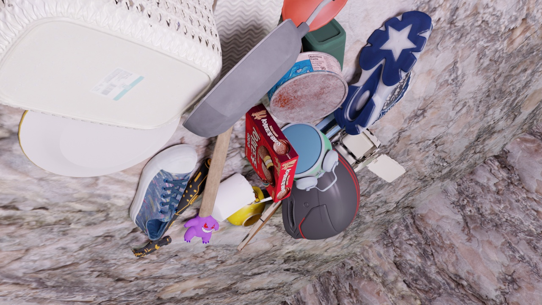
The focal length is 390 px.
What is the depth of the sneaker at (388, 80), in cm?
79.1
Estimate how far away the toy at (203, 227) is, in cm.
95.4
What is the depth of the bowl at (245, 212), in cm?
100.4
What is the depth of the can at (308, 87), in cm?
64.0
